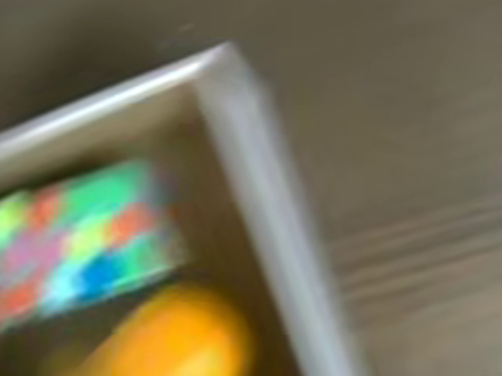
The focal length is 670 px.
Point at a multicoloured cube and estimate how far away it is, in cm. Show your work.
Position in the image: (71, 242)
Edges: (29, 192), (67, 308)
Span in the image = √((67 - 29)² + (308 - 192)²) = 122 px
Real span ≈ 6.1 cm
Distance = focal length × real span / span in the image = 670 × 6.1 / 122 = 33.5 cm
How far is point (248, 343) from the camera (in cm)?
36.9
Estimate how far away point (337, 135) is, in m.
0.37
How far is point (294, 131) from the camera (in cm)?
37.4
